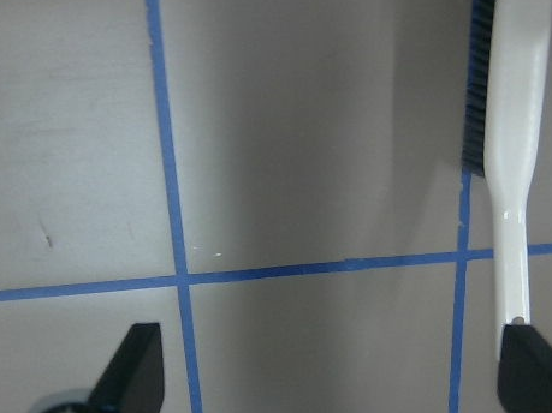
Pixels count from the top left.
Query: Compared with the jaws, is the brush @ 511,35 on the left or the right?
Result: right
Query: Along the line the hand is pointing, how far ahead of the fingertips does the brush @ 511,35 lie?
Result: 9.6 in
